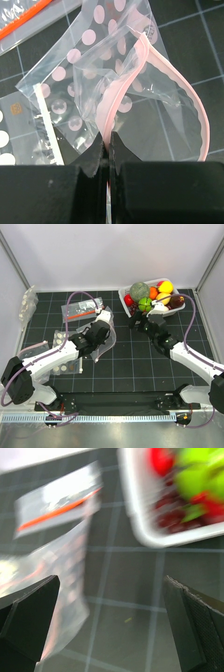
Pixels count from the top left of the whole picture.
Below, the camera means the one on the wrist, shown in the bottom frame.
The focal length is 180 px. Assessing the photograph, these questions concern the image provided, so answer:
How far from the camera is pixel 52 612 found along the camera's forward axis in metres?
0.138

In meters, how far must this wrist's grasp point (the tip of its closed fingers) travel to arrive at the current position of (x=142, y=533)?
0.119

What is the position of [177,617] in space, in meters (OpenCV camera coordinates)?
(0.043, 0.038, 0.119)

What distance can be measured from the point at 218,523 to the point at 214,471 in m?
0.063

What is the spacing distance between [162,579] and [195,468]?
0.615 ft

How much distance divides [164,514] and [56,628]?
0.303m

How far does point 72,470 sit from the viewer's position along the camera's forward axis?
0.510 meters

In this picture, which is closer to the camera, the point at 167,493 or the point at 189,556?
the point at 167,493

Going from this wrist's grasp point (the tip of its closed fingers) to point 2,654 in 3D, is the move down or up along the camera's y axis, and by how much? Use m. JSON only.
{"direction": "down", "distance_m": 0.023}

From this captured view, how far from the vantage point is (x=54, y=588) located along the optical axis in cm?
14.1

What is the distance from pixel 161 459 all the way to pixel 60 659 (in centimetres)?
40.6

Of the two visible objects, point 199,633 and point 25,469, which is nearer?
point 199,633

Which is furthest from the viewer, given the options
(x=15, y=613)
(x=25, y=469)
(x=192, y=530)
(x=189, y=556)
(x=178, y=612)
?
(x=25, y=469)

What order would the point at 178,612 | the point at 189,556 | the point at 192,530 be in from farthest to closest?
the point at 189,556, the point at 192,530, the point at 178,612

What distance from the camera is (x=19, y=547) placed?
49.9cm

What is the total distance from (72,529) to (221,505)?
0.324 m

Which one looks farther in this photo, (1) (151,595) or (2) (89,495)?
(2) (89,495)

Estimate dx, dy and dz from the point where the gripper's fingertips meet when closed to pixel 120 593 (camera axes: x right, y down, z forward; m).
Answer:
(0.017, 0.045, 0.193)

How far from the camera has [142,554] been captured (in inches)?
13.71

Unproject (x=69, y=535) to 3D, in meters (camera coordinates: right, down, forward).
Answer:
(-0.101, -0.059, 0.438)

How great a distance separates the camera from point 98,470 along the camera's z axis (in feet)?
1.530

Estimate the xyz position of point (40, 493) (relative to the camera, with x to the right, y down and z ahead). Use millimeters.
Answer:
(-200, -184, 507)

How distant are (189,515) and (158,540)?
2.25 inches

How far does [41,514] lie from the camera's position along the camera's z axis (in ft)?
1.623

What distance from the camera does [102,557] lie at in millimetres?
381

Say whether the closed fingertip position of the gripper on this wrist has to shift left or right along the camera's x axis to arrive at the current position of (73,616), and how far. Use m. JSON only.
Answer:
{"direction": "left", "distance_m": 0.075}

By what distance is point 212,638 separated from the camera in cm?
7.7
